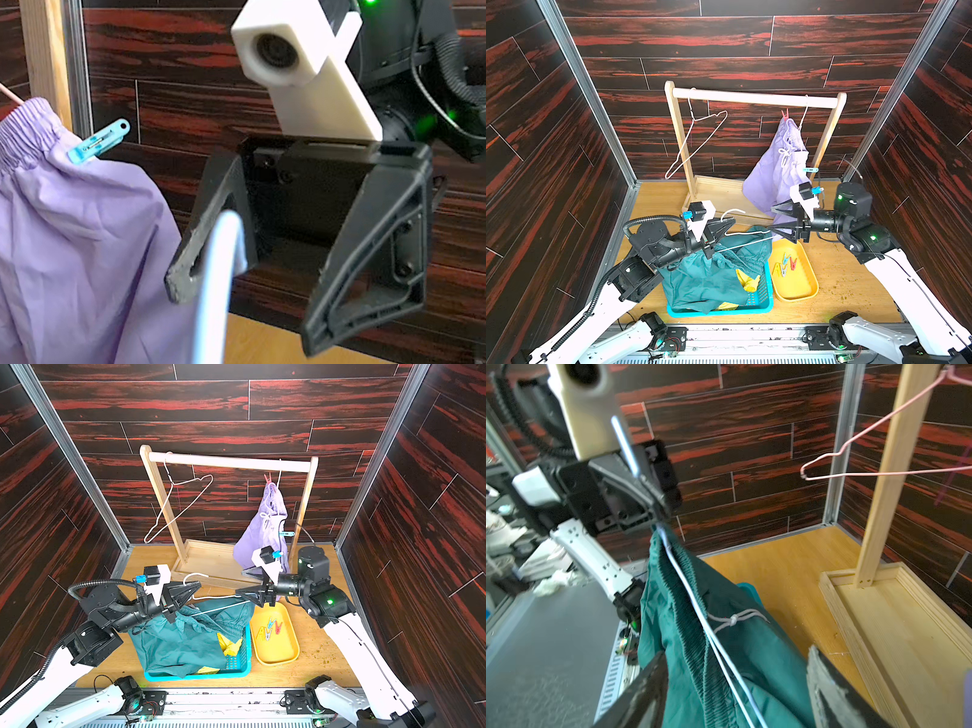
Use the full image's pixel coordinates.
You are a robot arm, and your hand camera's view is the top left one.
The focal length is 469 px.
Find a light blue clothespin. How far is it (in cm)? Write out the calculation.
Pixel: (99, 141)
Opposite edges: (70, 162), (129, 123)
Apparent span = √((129 - 70)² + (162 - 123)²) = 71 px
Physical span ≈ 5.9 cm
Distance from the camera = focal length · physical span / apparent span = 469 · 5.9 / 71 = 39.0 cm
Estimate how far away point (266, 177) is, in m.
0.255
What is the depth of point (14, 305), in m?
0.409
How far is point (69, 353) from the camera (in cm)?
41.5
